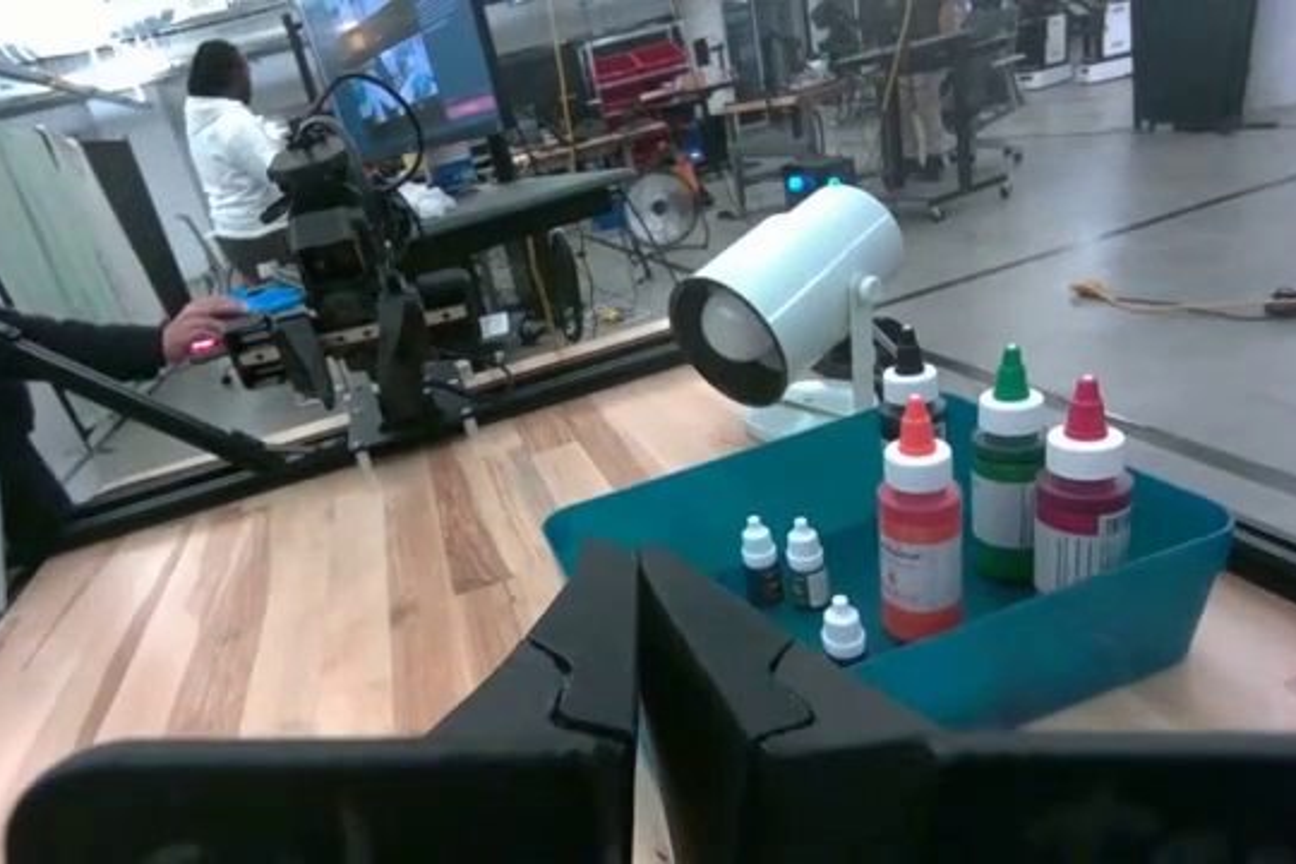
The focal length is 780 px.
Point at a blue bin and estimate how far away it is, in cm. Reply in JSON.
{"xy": [1042, 649], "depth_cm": 30.4}
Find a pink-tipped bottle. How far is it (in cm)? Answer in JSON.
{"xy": [1086, 478], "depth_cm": 31.9}
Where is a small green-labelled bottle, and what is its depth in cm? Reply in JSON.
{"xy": [1011, 428], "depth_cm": 36.4}
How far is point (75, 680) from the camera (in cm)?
51.8
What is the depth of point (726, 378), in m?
0.587
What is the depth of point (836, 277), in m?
0.542
